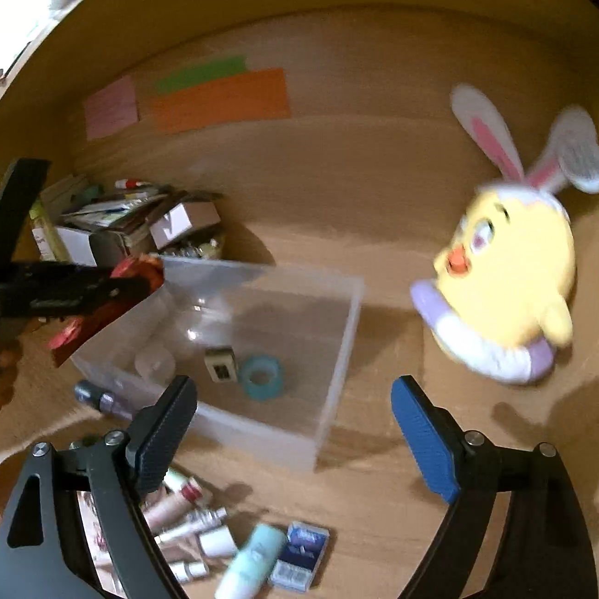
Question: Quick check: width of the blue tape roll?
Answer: Roughly 4.2 centimetres.

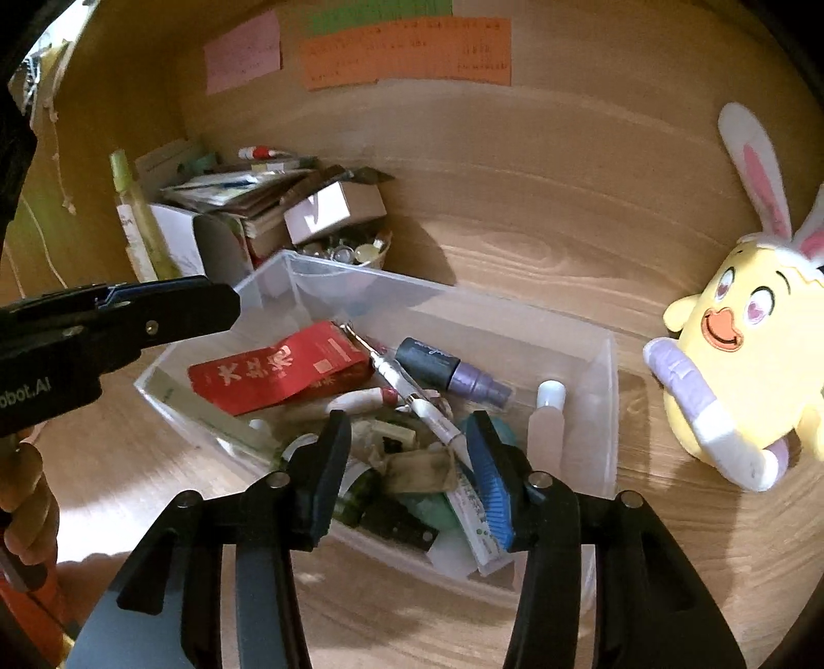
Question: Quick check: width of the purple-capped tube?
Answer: Roughly 2.4 centimetres.

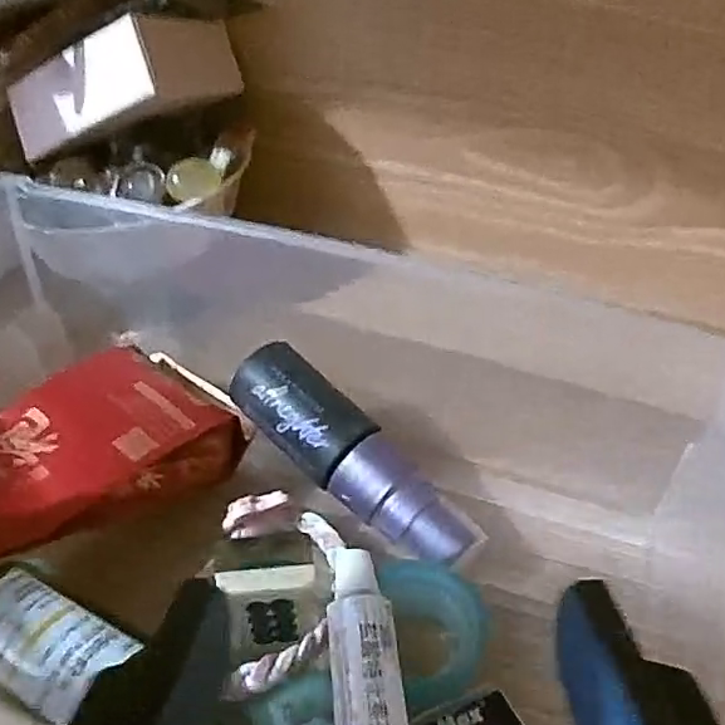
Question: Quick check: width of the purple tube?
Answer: Roughly 2.4 centimetres.

